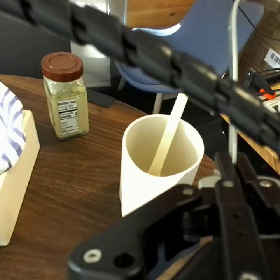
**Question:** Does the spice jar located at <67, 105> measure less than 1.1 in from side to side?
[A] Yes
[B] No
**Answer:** [B] No

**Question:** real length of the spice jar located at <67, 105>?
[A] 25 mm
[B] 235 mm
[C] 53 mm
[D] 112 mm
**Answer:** [D] 112 mm

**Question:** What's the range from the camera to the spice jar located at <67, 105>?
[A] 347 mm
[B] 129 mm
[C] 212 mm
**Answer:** [A] 347 mm

